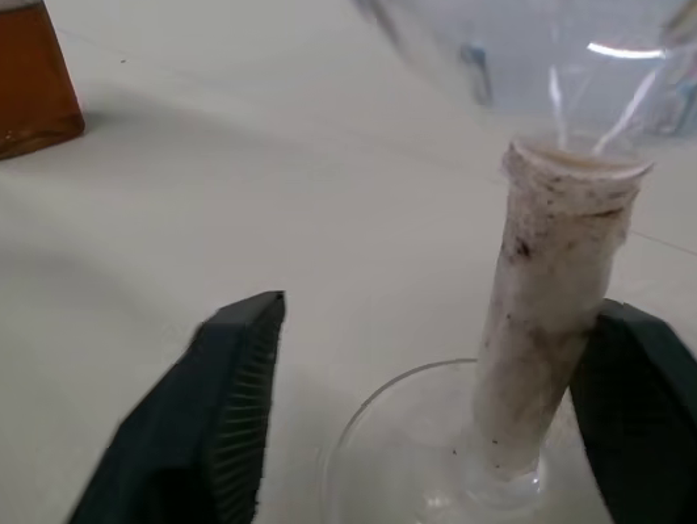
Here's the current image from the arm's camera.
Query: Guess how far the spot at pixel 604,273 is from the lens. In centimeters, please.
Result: Approx. 7.2 centimeters
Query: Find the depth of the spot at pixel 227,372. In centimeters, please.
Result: Approx. 6.8 centimeters
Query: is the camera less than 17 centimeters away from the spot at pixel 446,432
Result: Yes
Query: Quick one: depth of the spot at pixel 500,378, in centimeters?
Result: Approx. 8.5 centimeters
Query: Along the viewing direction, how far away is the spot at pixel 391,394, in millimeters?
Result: Approx. 124 millimeters
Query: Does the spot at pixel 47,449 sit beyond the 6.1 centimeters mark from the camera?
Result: Yes
